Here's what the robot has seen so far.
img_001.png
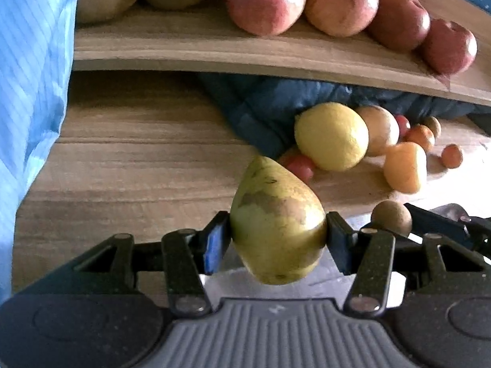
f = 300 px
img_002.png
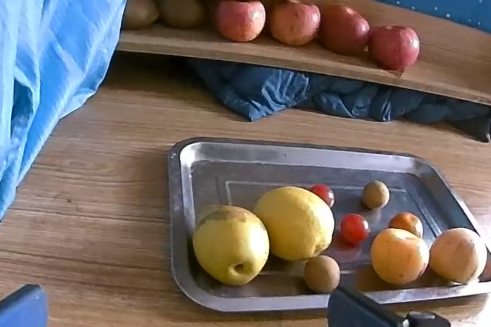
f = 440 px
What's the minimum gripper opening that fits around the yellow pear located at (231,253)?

Approximately 5.4 cm

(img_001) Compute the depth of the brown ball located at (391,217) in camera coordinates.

Approximately 15.9 cm

